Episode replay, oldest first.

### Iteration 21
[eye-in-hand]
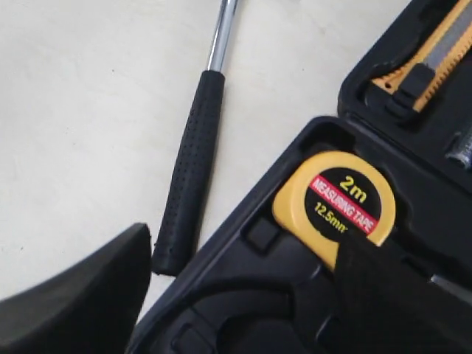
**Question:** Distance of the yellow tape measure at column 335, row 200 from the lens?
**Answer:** 195 millimetres

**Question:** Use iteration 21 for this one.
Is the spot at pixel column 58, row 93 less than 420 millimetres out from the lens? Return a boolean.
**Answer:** true


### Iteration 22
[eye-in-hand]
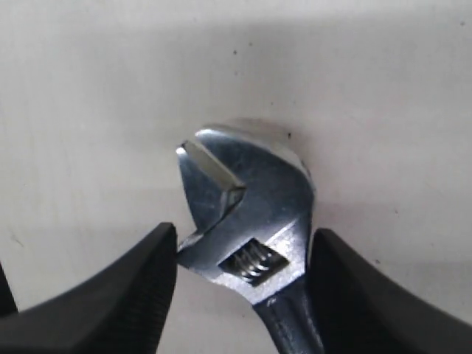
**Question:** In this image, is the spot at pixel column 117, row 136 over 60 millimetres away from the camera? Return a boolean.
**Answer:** true

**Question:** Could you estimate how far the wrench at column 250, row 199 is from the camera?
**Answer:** 107 millimetres

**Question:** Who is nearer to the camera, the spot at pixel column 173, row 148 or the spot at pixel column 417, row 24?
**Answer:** the spot at pixel column 417, row 24

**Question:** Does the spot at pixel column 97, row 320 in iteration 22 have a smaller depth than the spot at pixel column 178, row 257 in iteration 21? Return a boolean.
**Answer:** true

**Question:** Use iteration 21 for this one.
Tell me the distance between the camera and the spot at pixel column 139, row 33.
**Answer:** 271 millimetres

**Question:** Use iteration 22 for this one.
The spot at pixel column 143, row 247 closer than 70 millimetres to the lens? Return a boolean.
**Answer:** false

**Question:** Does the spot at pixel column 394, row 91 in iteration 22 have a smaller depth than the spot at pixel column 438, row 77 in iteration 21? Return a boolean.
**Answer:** true

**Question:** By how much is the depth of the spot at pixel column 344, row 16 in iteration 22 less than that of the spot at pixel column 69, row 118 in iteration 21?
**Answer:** 145 millimetres

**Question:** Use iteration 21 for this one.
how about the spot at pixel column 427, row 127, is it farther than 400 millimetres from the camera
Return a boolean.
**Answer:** false

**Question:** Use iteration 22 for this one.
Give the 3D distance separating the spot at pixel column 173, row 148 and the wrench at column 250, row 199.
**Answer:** 40 millimetres

